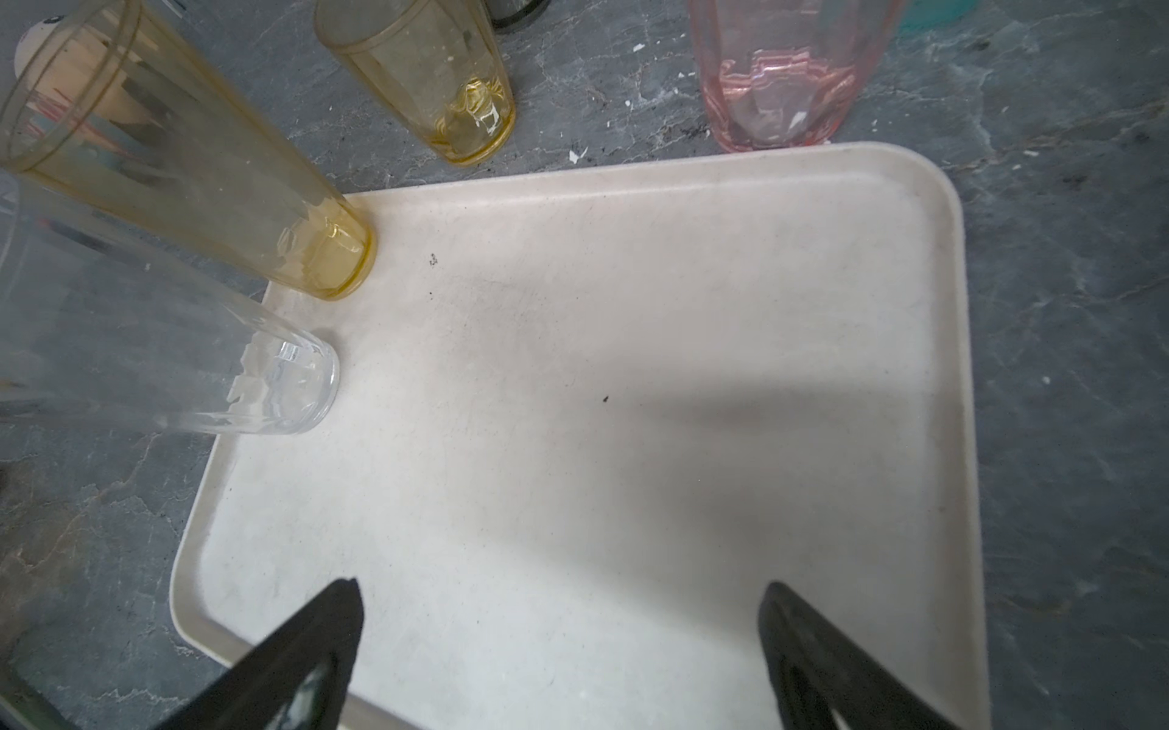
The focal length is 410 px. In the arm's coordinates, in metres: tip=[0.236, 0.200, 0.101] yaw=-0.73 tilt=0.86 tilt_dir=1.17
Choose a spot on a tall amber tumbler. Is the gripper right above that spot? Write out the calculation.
Tall amber tumbler: at (128, 125)
Where the gripper would land: (629, 561)
Offset right in the picture ~ -0.159 m
Offset up in the picture ~ 0.150 m
Picture right, in the arm's axes = (cos(yaw), sin(yaw)) = (cos(-0.73), sin(-0.73)) = (0.745, -0.667)
Picture up, in the arm's axes = (-sin(yaw), cos(yaw)) = (0.667, 0.745)
Move = offset right * picture right + offset up * picture up = -0.159 * (0.745, -0.667) + 0.150 * (0.667, 0.745) = (-0.018, 0.218) m
Goal = tip + move = (0.236, 0.200) + (-0.018, 0.218) = (0.218, 0.418) m
Distance to move = sqrt((-0.018)**2 + 0.218**2) = 0.219 m
Lined up (within 0.02 m)? 0.219 >= 0.02, so no
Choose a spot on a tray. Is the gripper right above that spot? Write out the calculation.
Tray: at (651, 412)
Where the gripper would land: (629, 561)
Offset right in the picture ~ 0.014 m
Offset up in the picture ~ 0.058 m
Picture right, in the arm's axes = (cos(yaw), sin(yaw)) = (cos(-0.73), sin(-0.73)) = (0.745, -0.667)
Picture up, in the arm's axes = (-sin(yaw), cos(yaw)) = (0.667, 0.745)
Move = offset right * picture right + offset up * picture up = 0.014 * (0.745, -0.667) + 0.058 * (0.667, 0.745) = (0.049, 0.034) m
Goal = tip + move = (0.236, 0.200) + (0.049, 0.034) = (0.285, 0.234) m
Distance to move = sqrt(0.049**2 + 0.034**2) = 0.060 m
Lined up (within 0.02 m)? 0.060 >= 0.02, so no
